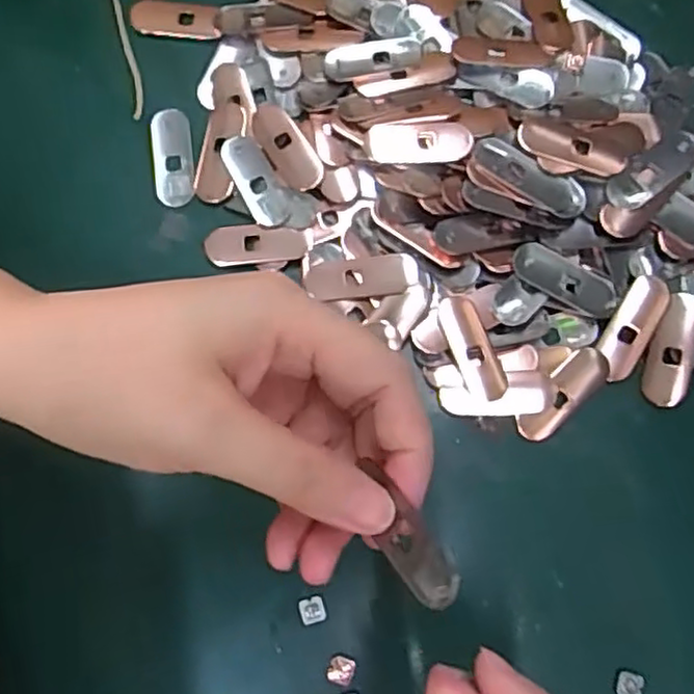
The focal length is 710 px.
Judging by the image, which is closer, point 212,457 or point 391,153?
point 212,457

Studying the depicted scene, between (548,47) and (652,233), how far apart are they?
0.342 feet

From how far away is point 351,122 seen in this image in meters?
0.335

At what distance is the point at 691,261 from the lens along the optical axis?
32.1cm

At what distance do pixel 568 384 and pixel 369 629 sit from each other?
0.137 metres

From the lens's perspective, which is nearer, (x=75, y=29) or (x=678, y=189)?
(x=678, y=189)

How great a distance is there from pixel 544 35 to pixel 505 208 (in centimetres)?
9.7

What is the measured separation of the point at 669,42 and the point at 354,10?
15.7 cm

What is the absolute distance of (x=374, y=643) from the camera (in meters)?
0.299

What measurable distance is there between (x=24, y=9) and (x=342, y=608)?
0.337 m

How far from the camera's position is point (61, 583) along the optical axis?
0.312 m

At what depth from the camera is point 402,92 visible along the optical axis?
339 millimetres

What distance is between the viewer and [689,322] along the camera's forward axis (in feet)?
1.035

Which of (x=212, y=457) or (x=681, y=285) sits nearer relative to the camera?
(x=212, y=457)

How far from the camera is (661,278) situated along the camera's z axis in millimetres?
321

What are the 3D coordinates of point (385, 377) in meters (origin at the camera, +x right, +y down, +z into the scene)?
(0.010, 0.008, 0.190)

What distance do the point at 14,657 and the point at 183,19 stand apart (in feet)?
1.018

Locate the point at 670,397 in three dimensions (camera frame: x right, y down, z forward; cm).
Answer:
(14.4, 2.2, 31.4)

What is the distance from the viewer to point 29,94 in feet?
1.174

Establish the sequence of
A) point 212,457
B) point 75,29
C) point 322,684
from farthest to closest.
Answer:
point 75,29 → point 322,684 → point 212,457

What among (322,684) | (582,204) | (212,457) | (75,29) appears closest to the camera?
(212,457)

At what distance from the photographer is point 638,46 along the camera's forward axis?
0.344m

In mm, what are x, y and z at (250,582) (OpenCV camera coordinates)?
(-41, 102, 305)
